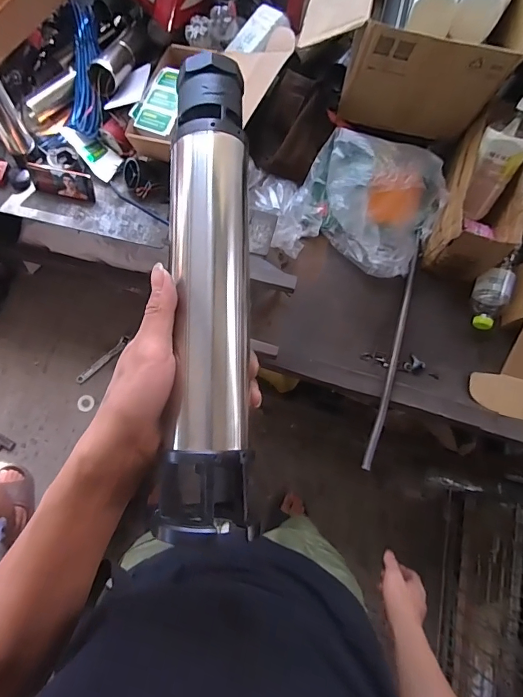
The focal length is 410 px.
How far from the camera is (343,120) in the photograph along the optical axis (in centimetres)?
91.1

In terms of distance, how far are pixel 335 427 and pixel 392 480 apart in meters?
0.250

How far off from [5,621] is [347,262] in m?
0.801

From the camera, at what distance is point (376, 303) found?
881mm

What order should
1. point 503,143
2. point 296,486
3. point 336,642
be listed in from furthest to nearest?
point 296,486, point 503,143, point 336,642

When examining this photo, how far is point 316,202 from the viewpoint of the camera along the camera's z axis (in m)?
0.839

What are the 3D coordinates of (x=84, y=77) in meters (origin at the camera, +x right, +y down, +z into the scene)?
(-0.444, -0.677, 0.958)

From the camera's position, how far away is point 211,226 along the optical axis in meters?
0.307

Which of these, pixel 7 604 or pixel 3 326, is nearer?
pixel 7 604

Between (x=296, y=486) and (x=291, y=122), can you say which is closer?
(x=291, y=122)

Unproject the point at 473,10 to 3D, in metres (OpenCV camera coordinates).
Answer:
(0.371, -0.605, 0.759)

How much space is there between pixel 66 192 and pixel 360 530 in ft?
4.499

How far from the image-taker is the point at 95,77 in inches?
37.20

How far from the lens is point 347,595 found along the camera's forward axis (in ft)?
1.783

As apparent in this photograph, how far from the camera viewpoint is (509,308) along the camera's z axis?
0.850 m

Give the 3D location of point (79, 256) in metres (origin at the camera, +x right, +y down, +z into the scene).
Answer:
(-0.642, -0.324, 1.362)

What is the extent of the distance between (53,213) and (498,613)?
4.987 ft

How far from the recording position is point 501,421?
0.828 m

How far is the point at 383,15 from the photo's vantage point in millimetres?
874

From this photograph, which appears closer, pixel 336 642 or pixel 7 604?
pixel 7 604

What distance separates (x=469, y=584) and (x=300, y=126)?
1.266 meters

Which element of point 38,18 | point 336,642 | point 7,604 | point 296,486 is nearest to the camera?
point 7,604

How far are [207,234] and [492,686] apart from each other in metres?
1.347
